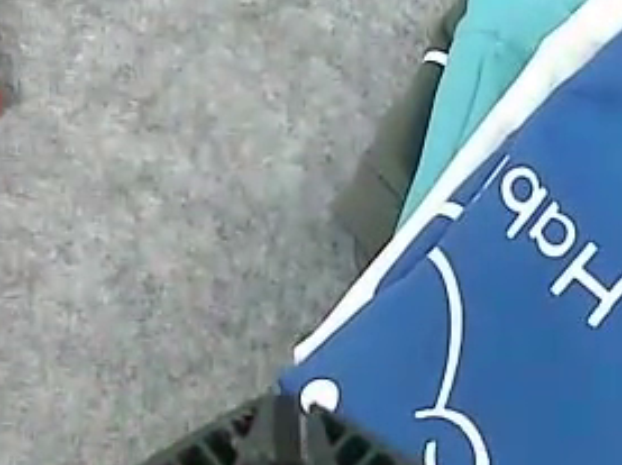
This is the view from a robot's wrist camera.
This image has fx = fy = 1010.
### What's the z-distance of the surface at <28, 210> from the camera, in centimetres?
I'd estimate 30.8 centimetres.

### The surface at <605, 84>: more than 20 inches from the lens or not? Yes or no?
No

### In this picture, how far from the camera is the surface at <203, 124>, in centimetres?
Its depth is about 32.5 centimetres.

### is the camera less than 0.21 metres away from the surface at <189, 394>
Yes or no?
No

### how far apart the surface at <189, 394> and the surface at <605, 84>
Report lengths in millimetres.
It comes to 153 millimetres.

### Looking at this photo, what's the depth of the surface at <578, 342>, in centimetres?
Depth: 27.5 centimetres.

